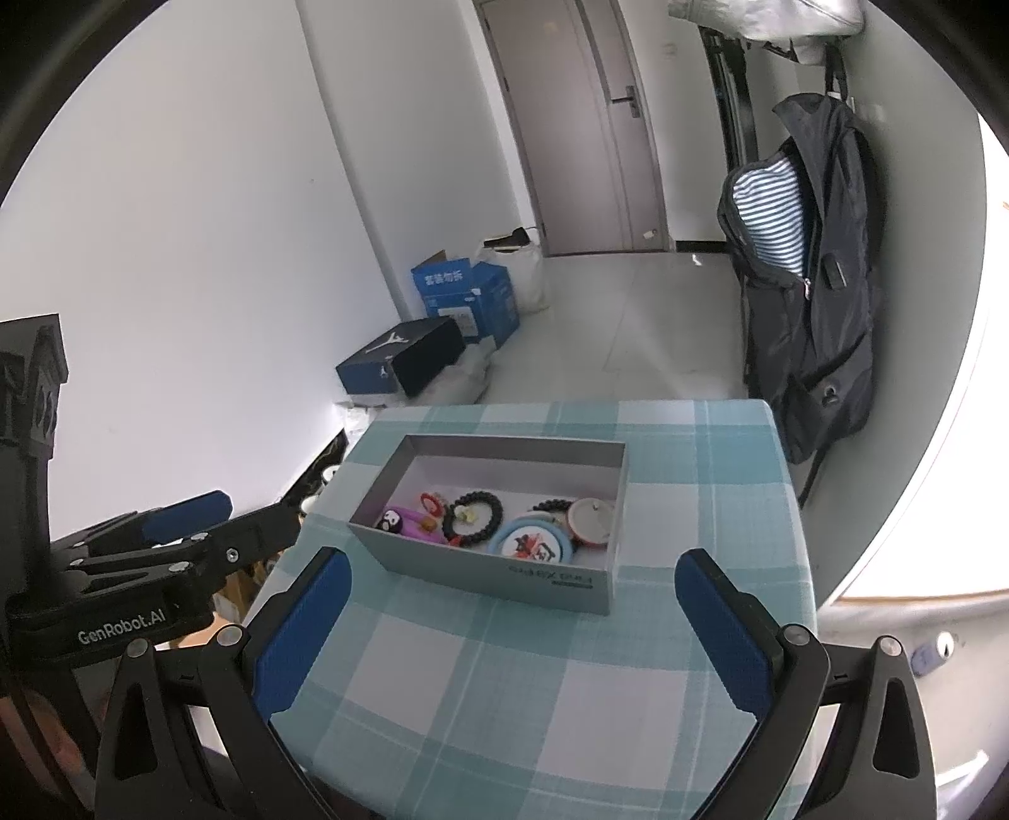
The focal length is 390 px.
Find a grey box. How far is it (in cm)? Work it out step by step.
Pixel: (523, 471)
Edge pixels: (477, 592), (495, 436)
Span in the image = sqrt((495 - 477)^2 + (592 - 436)^2) = 157 px
Physical span: about 11.2 cm
Depth = focal length * physical span / span in the image = 390 * 11.2 / 157 = 27.8 cm
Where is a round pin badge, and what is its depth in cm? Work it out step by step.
Pixel: (590, 516)
Edge pixels: (567, 518), (612, 524)
Span in the image = sqrt((612 - 567)^2 + (524 - 518)^2) = 45 px
Physical span: about 3.3 cm
Depth = focal length * physical span / span in the image = 390 * 3.3 / 45 = 28.6 cm
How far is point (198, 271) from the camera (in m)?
0.662
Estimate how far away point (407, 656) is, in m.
0.229
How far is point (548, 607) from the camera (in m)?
0.238
